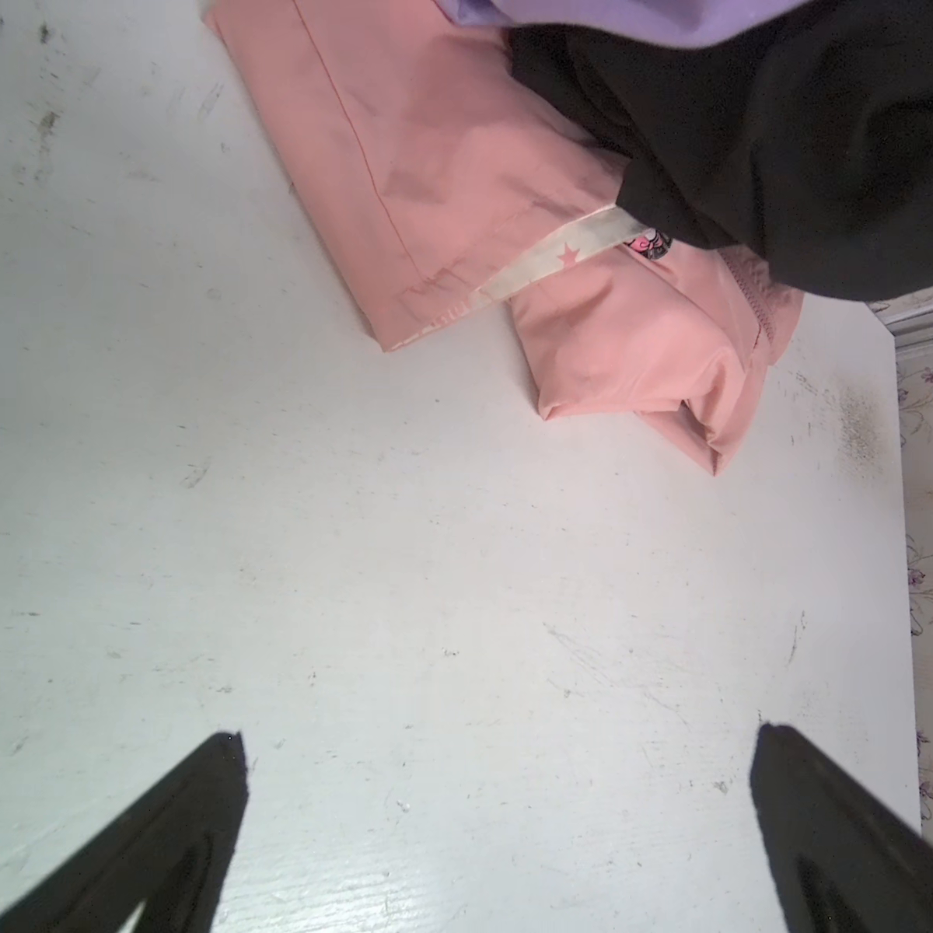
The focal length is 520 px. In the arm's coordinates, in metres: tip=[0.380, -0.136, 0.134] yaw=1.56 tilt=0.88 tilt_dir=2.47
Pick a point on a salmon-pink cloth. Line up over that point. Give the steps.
Salmon-pink cloth: at (444, 172)
Going straight down, the gripper lands at: (294, 664)
Error right in the picture ≈ 0.031 m
Error up in the picture ≈ 0.175 m
Picture right, in the arm's axes = (cos(yaw), sin(yaw)) = (cos(1.56), sin(1.56)) = (0.011, 1.000)
Picture up, in the arm's axes = (-sin(yaw), cos(yaw)) = (-1.000, 0.011)
Move = error right × picture right + error up × picture up = 0.031 × (0.011, 1.000) + 0.175 × (-1.000, 0.011) = (-0.175, 0.033) m
New position = tip + move = (0.380, -0.136) + (-0.175, 0.033) = (0.205, -0.103) m
Length of the move = √((-0.175)² + 0.033²) = 0.178 m
Lined up before moving (within 0.02 m)? 0.178 ≥ 0.02, so no
